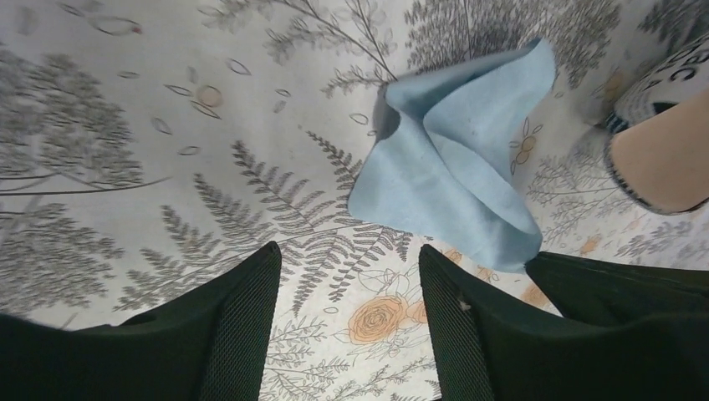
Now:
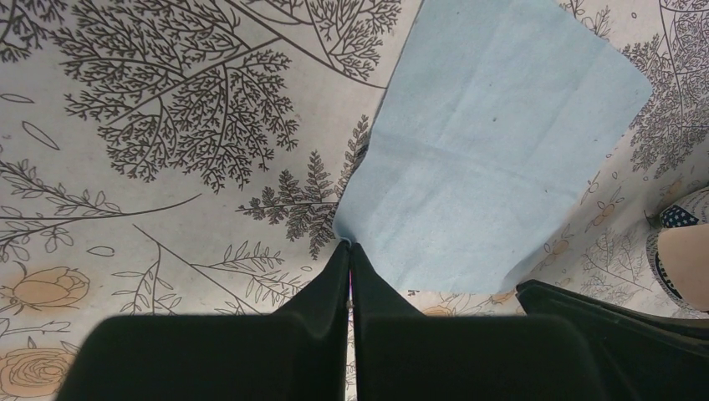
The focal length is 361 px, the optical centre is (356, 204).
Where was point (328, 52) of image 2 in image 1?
[92, 183]
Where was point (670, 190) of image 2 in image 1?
[608, 87]
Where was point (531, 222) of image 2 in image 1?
[429, 197]
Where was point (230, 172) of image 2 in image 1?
[88, 291]
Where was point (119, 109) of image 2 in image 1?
out of view
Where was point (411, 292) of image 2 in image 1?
[336, 299]
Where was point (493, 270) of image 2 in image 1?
[417, 249]
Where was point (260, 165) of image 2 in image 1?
[108, 277]
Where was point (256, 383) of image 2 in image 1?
on the gripper
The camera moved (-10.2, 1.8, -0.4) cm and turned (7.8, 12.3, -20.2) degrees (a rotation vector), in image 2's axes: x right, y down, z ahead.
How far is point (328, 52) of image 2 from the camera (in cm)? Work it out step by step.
In image 1: (92, 183)
Lens distortion: small
With the camera's turn undone = (92, 183) rotated by (-7.8, -12.3, 20.2) degrees = (-22, 110)
Parallax in x = -22 - 328 = -350 px
Pixels from centre = -22 - 356 = -378 px
Depth = (focal length · move right - pixels from centre · move ahead) / parallax = (361 · (-10.2) - (-378) · (-0.4)) / (-350) = (-3682.2 - 151.2) / (-350) = -3833.4 / (-350) = 11.0 cm
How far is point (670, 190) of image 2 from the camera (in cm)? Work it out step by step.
In image 1: (608, 87)
Lens distortion: small
With the camera's turn undone = (608, 87) rotated by (-7.8, -12.3, 20.2) degrees = (517, 217)
Parallax in x = 517 - 670 = -153 px
Pixels from centre = 517 - 356 = 161 px
Depth = (focal length · move right - pixels from centre · move ahead) / parallax = (361 · (-10.2) - 161 · (-0.4)) / (-153) = (-3682.2 - (-64.4)) / (-153) = -3617.8 / (-153) = 23.6 cm
